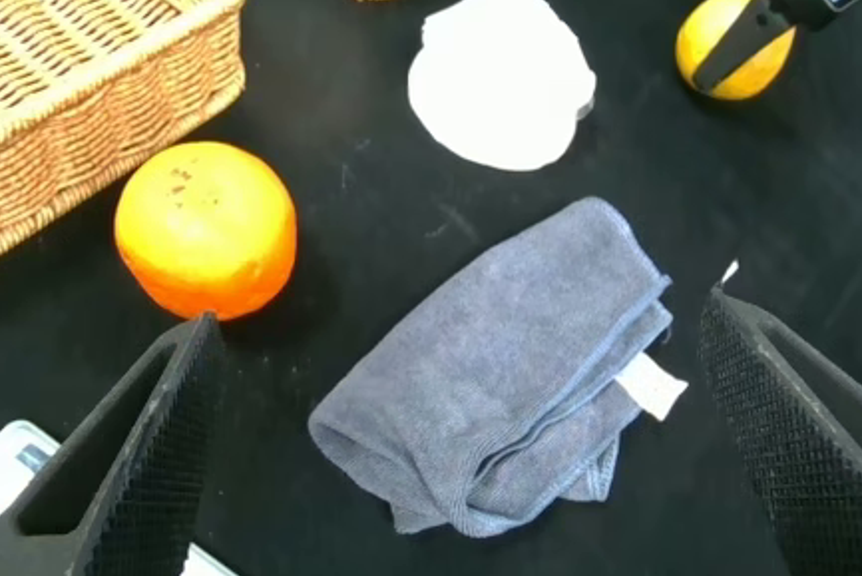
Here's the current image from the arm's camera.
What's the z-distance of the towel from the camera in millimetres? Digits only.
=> 288
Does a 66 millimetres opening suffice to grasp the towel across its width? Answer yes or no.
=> no
